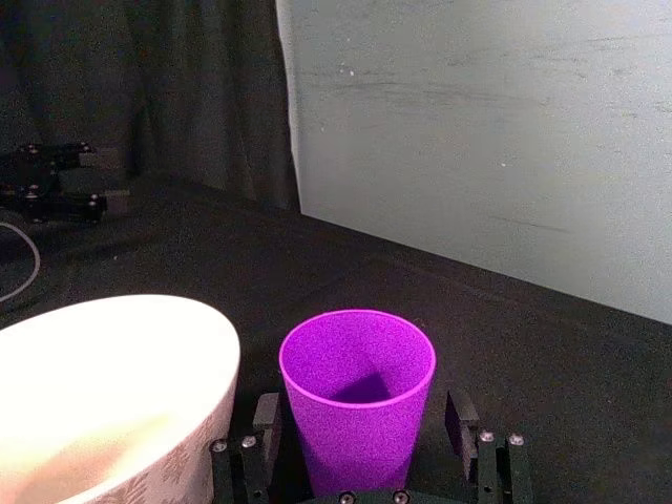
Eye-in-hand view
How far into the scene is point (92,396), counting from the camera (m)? 0.23 m.
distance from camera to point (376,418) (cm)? 15 cm.
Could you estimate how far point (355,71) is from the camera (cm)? 80 cm.
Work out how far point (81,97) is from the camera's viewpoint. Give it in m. 0.74 m.
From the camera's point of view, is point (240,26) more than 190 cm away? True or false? False.
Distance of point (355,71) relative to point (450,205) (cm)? 32 cm.
